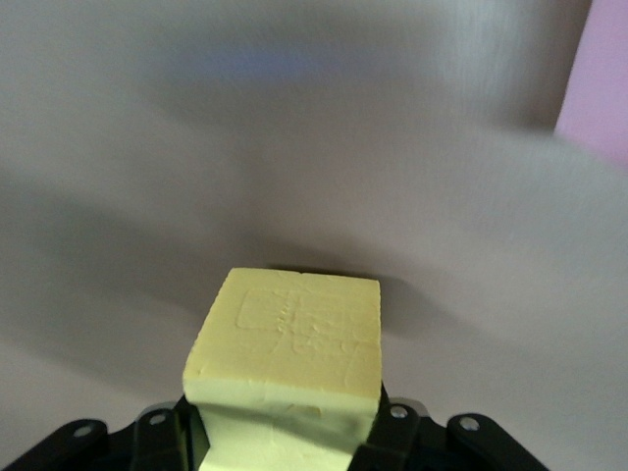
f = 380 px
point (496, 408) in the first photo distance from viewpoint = 189 millimeters
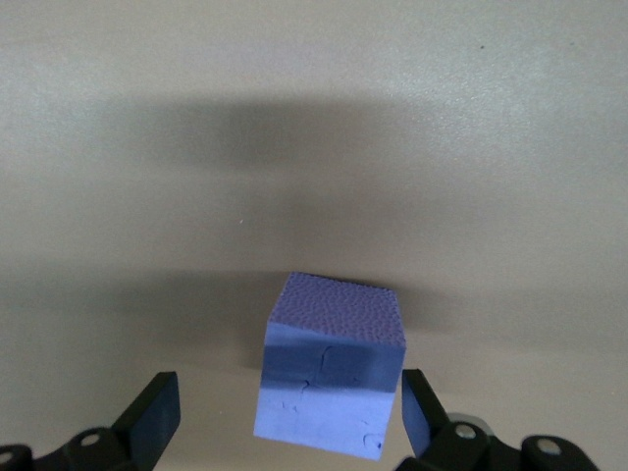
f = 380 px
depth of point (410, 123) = 185 millimeters
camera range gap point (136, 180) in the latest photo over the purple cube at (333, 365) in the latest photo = 46 millimeters
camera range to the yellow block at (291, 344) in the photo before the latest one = 121 millimeters
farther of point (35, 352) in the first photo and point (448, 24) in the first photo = Point (35, 352) in the first photo
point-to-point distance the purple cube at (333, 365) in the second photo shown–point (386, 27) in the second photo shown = 154 millimeters
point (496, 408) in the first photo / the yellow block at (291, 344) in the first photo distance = 130 millimeters
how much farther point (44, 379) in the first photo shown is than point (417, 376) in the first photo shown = 62 millimeters
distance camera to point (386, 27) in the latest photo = 174 millimeters
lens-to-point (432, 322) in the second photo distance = 214 millimeters
